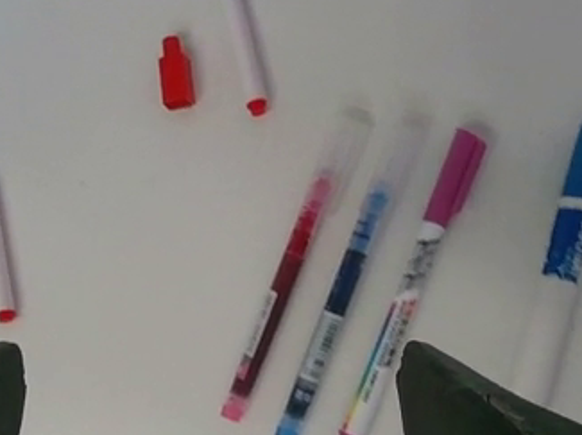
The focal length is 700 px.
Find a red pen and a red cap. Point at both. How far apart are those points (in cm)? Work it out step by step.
Red pen: at (342, 156), depth ≈ 30.7 cm
Red cap: at (174, 68), depth ≈ 33.1 cm
Gap across the image ≈ 8.8 cm
Depth gap = 33.1 - 30.7 = 2.4 cm
Straight-line distance = √(gap across the image² + depth gap²) = √(8.8² + 2.4²) = 9.1 cm
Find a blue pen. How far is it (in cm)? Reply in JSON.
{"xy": [382, 194], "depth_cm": 29.4}
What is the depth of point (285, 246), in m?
0.310
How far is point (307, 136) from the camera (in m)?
0.314
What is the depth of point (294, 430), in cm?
29.4
